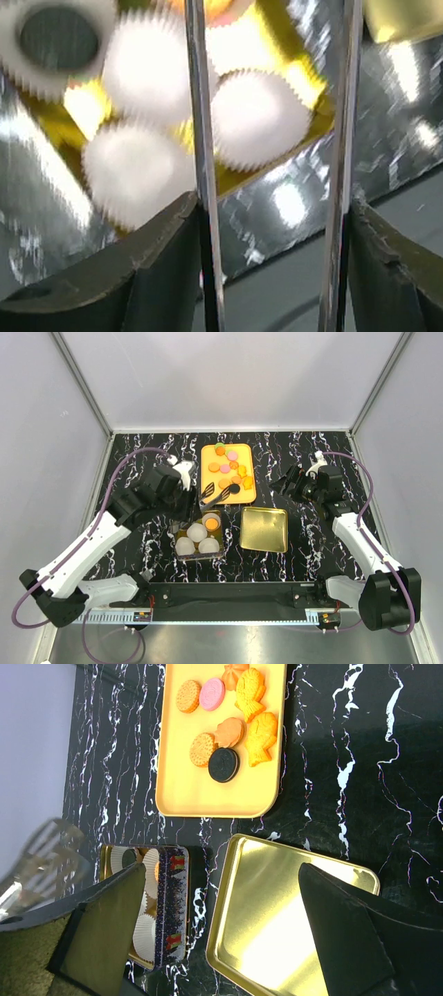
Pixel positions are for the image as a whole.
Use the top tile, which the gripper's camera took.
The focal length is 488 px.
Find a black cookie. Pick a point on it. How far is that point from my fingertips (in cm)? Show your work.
Where the fingertips would meet: at (275, 202), depth ≈ 14.9 cm
Black cookie: at (59, 36), depth ≈ 30.3 cm
Forward = object depth − fingertip depth = 30.3 − 14.9 = 15.4 cm
Right of the fingertips ≈ -13.7 cm
Down from the fingertips ≈ -8.4 cm
Total distance = √(forward² + right² + down²) = √(15.4² + (-13.7)² + (-8.4)²) = 22.3 cm
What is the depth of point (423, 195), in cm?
42.6
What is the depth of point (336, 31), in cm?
37.6
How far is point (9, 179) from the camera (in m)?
0.329
